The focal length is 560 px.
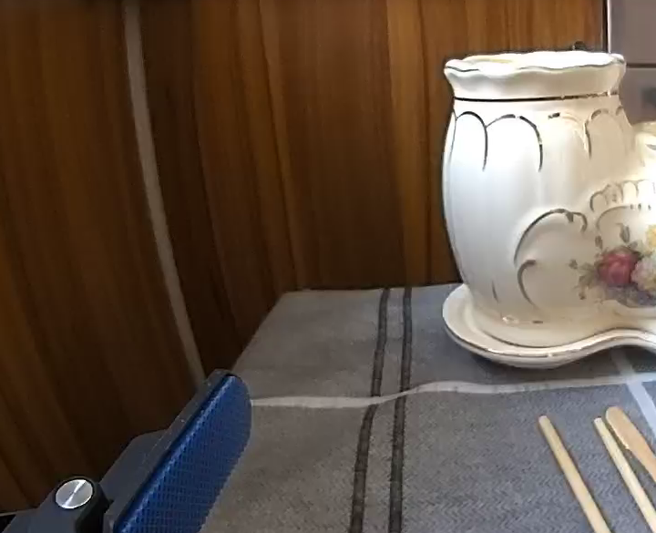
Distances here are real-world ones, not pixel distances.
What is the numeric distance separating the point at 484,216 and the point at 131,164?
40.6 centimetres

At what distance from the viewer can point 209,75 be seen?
524mm

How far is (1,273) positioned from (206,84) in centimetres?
29.0

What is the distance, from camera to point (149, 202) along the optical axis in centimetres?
56.9

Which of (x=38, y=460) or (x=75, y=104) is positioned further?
(x=75, y=104)

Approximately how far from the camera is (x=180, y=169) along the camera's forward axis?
563 mm

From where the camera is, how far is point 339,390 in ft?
0.918

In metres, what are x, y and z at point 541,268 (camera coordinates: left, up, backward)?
(-0.091, -0.001, -0.228)

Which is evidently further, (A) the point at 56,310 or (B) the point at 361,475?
(A) the point at 56,310

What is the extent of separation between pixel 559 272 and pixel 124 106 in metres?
0.442

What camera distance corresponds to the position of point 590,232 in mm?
216

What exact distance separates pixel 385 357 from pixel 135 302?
0.312 m

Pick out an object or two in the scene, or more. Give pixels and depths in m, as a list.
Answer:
- grey checked cloth [387, 479]: 0.216 m
- small table before wooden cabinets [265, 509]: 0.209 m
- cream ceramic two-pot utensil holder [615, 224]: 0.215 m

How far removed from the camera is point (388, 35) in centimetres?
49.4

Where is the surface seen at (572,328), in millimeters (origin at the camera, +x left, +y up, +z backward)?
(-113, -31, -245)

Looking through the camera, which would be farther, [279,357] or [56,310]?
[56,310]

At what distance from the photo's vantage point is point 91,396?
41.7cm

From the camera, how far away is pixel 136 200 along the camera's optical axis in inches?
21.19
